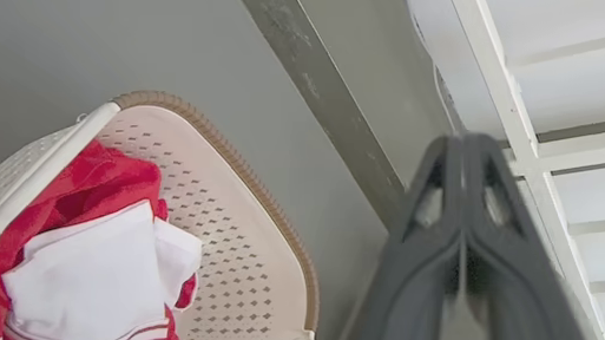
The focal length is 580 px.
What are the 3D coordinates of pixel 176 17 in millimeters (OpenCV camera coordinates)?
(-138, -172, 677)

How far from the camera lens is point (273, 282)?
58.9 cm

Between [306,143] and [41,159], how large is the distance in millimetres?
494

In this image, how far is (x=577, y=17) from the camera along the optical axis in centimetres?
99.9

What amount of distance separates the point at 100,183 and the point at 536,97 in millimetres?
902

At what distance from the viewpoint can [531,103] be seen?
44.39 inches

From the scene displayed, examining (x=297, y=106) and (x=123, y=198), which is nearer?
(x=123, y=198)

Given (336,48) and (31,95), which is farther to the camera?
(336,48)

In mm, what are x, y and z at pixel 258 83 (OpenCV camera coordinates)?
(-55, -114, 775)

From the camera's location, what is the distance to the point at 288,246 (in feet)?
1.858

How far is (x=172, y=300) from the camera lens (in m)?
0.579

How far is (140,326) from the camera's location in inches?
20.46

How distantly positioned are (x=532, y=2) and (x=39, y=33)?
82.3cm

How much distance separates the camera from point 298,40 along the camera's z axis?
30.83 inches

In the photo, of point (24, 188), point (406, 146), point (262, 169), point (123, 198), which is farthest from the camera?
point (406, 146)

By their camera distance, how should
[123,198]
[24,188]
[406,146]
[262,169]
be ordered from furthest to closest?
[406,146]
[262,169]
[123,198]
[24,188]

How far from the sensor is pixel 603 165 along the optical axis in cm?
115.4

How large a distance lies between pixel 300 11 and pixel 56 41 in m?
0.300

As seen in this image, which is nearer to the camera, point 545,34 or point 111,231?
point 111,231

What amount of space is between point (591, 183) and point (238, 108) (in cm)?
83.4

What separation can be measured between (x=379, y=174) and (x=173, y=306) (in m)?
0.418

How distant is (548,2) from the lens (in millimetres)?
1000

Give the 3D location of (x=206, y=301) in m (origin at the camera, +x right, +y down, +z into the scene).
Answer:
(-0.092, 0.130, 0.624)
